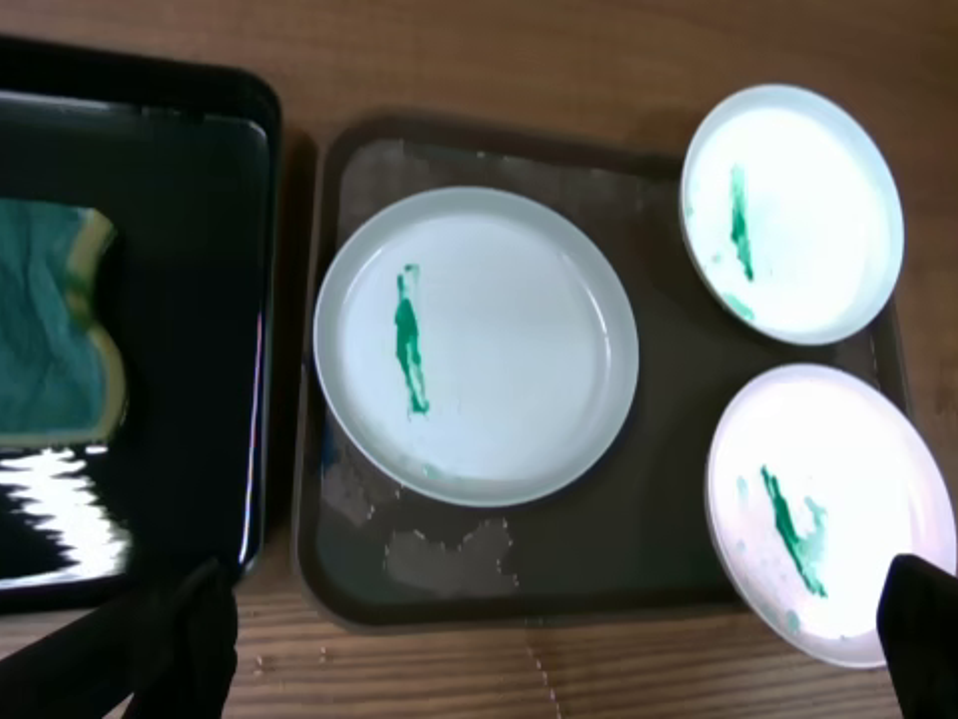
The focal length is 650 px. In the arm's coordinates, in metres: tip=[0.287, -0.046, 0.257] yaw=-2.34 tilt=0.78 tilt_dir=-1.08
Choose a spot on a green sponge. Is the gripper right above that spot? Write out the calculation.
Green sponge: at (8, 250)
Where the gripper would land: (403, 556)
Offset right in the picture: about -0.190 m
Offset up in the picture: about 0.132 m
Picture right, in the arm's axes = (cos(yaw), sin(yaw)) = (cos(-2.34), sin(-2.34)) = (-0.696, -0.718)
Picture up, in the arm's axes = (-sin(yaw), cos(yaw)) = (0.718, -0.696)
Move = offset right * picture right + offset up * picture up = -0.190 * (-0.696, -0.718) + 0.132 * (0.718, -0.696) = (0.227, 0.045) m
Goal = tip + move = (0.287, -0.046) + (0.227, 0.045) = (0.514, -0.001) m
Length of the move = sqrt(0.227^2 + 0.045^2) = 0.231 m
Lined up (within 0.02 m)? 0.231 >= 0.02, so no
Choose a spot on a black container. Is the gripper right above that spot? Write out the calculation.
Black container: at (603, 552)
Where the gripper would land: (403, 556)
Offset right in the picture: about 0.115 m
Offset up in the picture: about 0.003 m
Picture right, in the arm's axes = (cos(yaw), sin(yaw)) = (cos(-2.34), sin(-2.34)) = (-0.696, -0.718)
Picture up, in the arm's axes = (-sin(yaw), cos(yaw)) = (0.718, -0.696)
Move = offset right * picture right + offset up * picture up = 0.115 * (-0.696, -0.718) + 0.003 * (0.718, -0.696) = (-0.078, -0.085) m
Goal = tip + move = (0.287, -0.046) + (-0.078, -0.085) = (0.209, -0.131) m
Length of the move = sqrt((-0.078)^2 + (-0.085)^2) = 0.115 m
Lined up (within 0.02 m)? 0.115 >= 0.02, so no
